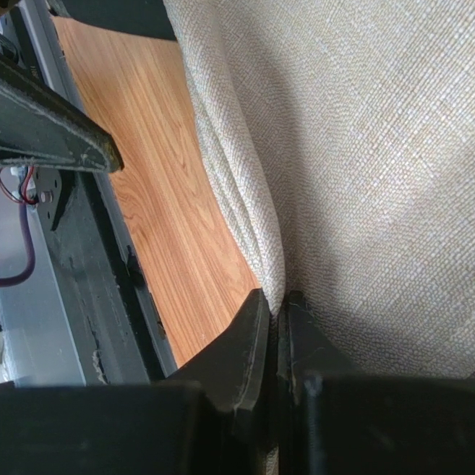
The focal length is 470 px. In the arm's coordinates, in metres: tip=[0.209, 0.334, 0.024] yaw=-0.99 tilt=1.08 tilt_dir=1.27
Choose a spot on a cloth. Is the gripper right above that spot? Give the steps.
Cloth: at (464, 138)
Going straight down, the gripper lands at: (280, 298)
Error right in the picture ≈ 0.061 m
Error up in the picture ≈ 0.046 m
Picture right, in the arm's axes = (cos(yaw), sin(yaw)) = (cos(-0.99), sin(-0.99)) = (0.549, -0.836)
Picture up, in the arm's axes = (-sin(yaw), cos(yaw)) = (0.836, 0.549)
Move = error right * picture right + error up * picture up = 0.061 * (0.549, -0.836) + 0.046 * (0.836, 0.549) = (0.072, -0.026) m
New position = tip + move = (0.209, 0.334) + (0.072, -0.026) = (0.281, 0.308) m
Distance to move = sqrt(0.072^2 + (-0.026)^2) = 0.077 m
Lined up (within 0.02 m)? 0.077 >= 0.02, so no
